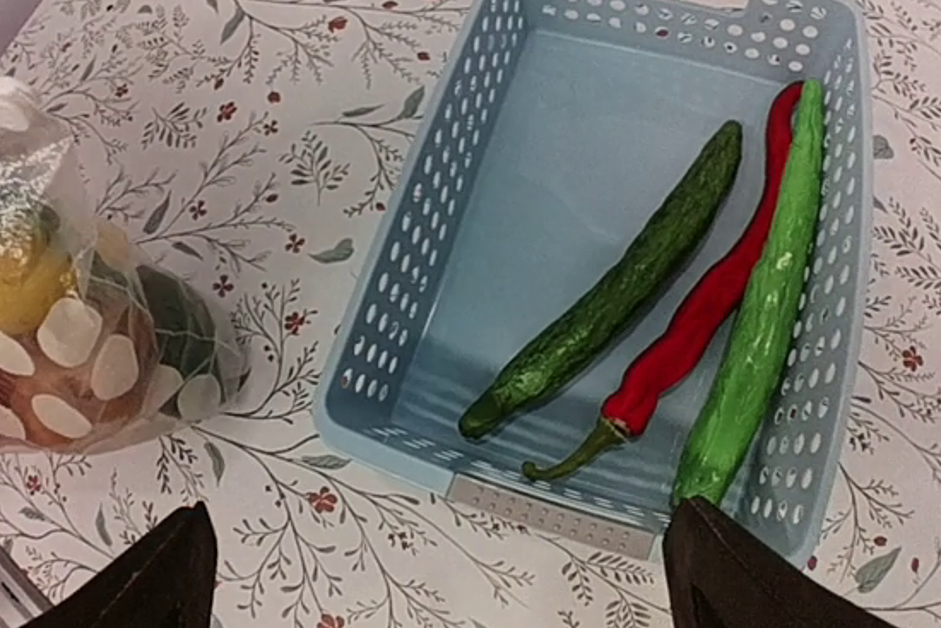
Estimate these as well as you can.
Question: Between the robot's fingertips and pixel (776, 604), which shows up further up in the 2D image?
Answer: the robot's fingertips

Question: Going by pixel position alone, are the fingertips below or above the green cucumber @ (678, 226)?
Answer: below

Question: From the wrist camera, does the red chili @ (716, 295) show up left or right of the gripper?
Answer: right

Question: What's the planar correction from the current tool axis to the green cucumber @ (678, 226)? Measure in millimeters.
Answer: 122 mm to the right, 22 mm down

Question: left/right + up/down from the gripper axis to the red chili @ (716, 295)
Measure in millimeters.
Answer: 142 mm to the right, 51 mm down

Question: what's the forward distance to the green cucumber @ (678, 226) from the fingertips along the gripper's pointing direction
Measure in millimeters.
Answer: 188 mm

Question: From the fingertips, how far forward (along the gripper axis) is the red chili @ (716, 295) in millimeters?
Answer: 168 mm

